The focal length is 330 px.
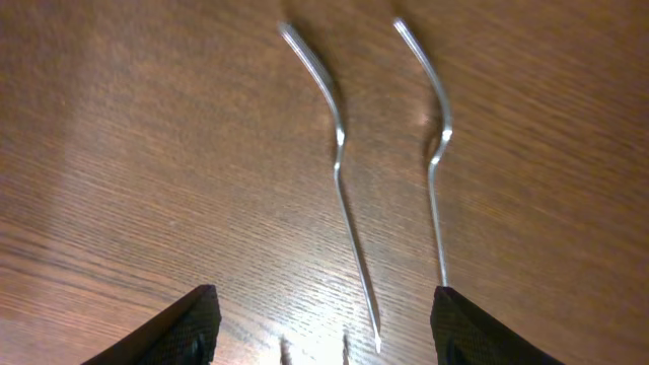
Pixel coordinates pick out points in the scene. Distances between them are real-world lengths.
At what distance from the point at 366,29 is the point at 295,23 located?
1.37 inches

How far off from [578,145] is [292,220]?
166 mm

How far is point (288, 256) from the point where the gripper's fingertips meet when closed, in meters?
0.100

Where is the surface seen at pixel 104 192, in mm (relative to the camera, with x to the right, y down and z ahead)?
(-117, 6, 176)

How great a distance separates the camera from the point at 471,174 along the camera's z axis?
0.184 meters

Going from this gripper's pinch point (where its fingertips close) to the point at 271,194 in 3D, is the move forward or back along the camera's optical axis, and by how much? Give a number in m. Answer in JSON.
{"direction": "forward", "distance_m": 0.086}

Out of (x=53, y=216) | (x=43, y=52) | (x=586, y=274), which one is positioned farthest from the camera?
(x=586, y=274)

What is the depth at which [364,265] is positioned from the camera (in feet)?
0.644

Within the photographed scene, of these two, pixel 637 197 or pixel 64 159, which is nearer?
pixel 64 159

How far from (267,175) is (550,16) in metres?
0.165

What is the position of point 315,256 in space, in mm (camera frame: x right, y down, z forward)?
(-3, 44, 193)

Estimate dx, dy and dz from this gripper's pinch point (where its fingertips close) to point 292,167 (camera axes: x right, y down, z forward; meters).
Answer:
(-0.015, -0.042, 0.083)

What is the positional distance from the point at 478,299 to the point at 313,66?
17.3cm

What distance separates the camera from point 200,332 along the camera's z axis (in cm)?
8.2

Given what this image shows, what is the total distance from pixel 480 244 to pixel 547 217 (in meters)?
0.042

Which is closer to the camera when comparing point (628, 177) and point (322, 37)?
point (322, 37)

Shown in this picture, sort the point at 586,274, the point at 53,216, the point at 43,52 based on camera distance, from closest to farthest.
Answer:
the point at 43,52, the point at 53,216, the point at 586,274

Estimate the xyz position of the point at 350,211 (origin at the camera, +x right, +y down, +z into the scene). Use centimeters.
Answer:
(1.6, 1.7, 18.6)

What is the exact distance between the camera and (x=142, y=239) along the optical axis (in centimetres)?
18.5

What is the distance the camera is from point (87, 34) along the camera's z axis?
155 millimetres

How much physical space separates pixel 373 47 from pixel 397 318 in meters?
0.162

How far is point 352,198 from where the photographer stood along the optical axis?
0.604 ft

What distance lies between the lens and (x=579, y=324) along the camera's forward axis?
21.6 centimetres

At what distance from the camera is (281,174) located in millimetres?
179

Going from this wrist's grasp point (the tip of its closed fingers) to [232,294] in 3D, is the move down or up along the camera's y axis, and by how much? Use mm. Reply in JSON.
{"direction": "down", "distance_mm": 33}

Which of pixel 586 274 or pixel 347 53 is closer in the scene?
pixel 347 53

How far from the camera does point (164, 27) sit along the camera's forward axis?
156 mm
